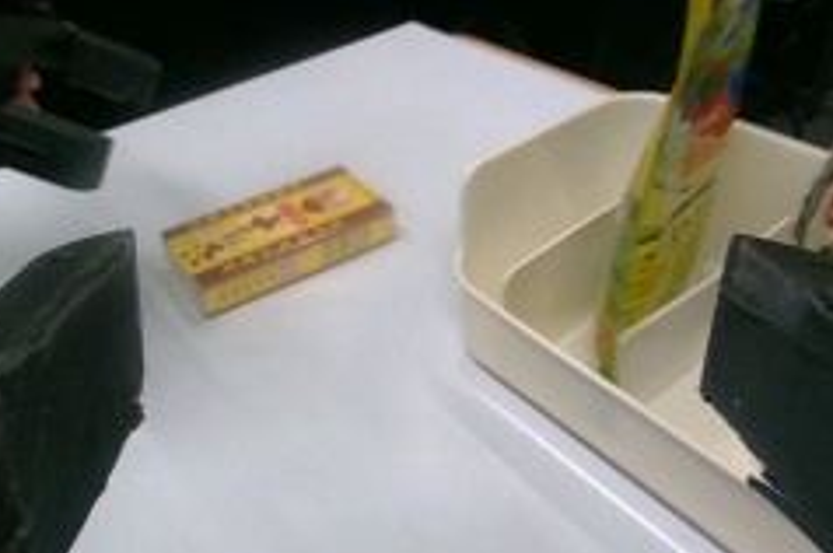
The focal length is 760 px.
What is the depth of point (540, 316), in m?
0.345
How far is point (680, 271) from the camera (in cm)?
30.5
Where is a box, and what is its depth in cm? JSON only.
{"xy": [271, 239], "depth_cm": 41.3}
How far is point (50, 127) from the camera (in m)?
0.271
